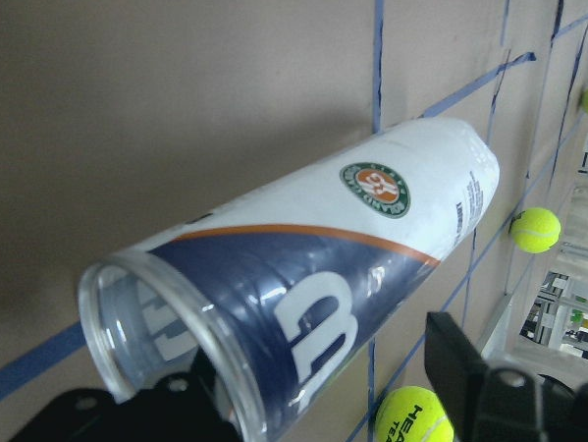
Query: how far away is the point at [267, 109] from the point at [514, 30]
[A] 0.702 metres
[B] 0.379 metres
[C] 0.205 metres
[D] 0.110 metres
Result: B
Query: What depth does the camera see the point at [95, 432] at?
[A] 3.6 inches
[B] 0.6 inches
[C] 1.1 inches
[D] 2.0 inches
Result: A
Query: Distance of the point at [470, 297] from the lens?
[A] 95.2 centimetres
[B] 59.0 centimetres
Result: B
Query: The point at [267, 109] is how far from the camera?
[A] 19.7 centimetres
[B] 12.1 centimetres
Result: A
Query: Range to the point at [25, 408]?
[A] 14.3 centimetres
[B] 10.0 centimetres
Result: A
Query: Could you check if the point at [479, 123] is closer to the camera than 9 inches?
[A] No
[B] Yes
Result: A
